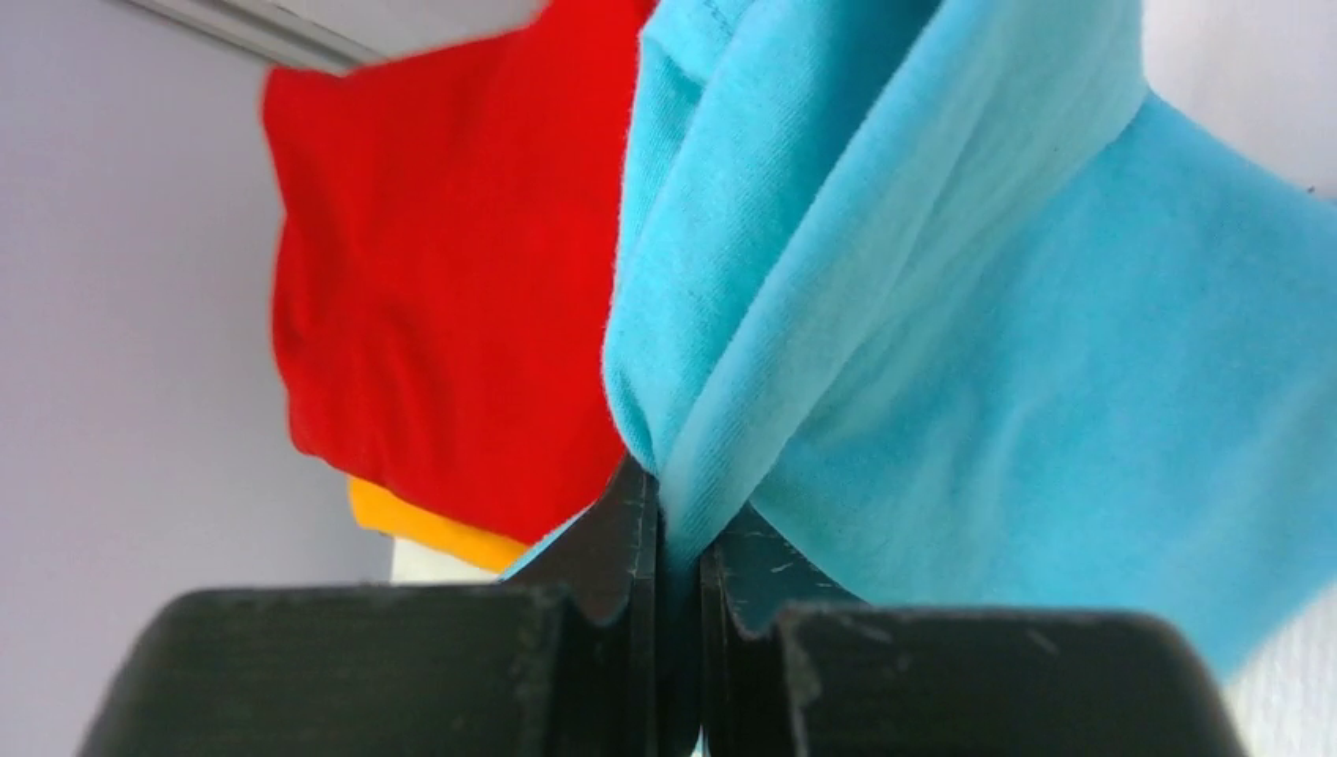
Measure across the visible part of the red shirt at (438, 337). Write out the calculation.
Real span ≈ 23.2 cm
Edges: (424, 540), (459, 42)
Span in the image = √((459 − 424)² + (540 − 42)²) = 499 px
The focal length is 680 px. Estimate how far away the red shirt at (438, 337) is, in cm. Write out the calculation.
Distance from the camera = focal length × real span / span in the image = 680 × 23.2 / 499 = 31.6 cm
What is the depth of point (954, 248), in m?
0.128
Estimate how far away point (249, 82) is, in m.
0.440
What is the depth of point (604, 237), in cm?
23.4
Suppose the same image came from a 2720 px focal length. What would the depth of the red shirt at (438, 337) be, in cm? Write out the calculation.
Distance from the camera = focal length × real span / span in the image = 2720 × 23.2 / 499 = 126.5 cm
